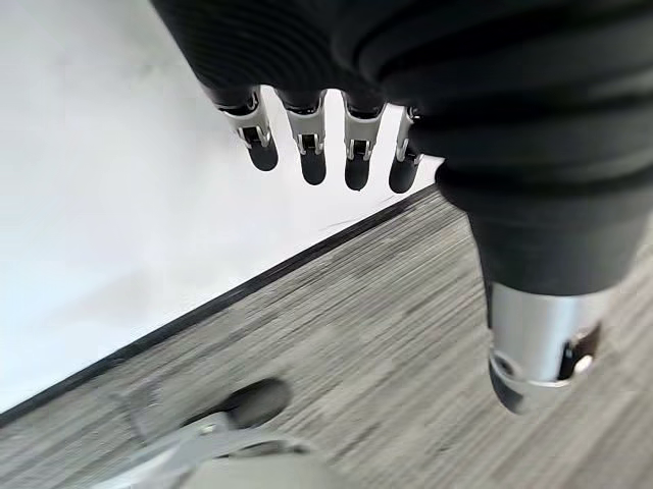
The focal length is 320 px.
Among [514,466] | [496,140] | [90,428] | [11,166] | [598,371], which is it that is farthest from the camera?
[598,371]

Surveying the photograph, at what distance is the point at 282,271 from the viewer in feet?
2.066

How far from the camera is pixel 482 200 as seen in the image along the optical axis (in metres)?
0.061

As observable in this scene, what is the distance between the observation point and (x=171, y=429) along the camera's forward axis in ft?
1.686

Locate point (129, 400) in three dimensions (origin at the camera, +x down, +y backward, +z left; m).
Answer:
(0.220, -0.511, 0.327)

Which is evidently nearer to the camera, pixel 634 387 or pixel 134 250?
pixel 134 250

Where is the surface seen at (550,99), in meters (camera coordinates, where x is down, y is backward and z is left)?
(-0.023, -0.045, -0.031)

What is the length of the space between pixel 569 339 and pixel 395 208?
69.1 centimetres

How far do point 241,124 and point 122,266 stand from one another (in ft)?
0.989

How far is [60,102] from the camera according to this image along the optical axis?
0.181 metres

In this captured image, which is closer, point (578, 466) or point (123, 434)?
point (123, 434)

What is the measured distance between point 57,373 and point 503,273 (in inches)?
24.62

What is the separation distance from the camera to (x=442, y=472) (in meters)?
0.600

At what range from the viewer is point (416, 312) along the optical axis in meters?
0.680

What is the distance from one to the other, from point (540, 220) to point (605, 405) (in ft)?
3.216

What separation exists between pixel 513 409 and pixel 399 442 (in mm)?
583

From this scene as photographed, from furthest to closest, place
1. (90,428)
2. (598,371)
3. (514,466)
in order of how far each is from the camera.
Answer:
1. (598,371)
2. (514,466)
3. (90,428)

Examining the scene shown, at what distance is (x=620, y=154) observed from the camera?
4.7 centimetres

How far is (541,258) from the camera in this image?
62 millimetres

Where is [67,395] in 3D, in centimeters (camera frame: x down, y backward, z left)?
(20.6, -49.3, 41.1)

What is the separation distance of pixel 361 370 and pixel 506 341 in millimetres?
564

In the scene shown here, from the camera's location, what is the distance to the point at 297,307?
0.618 m
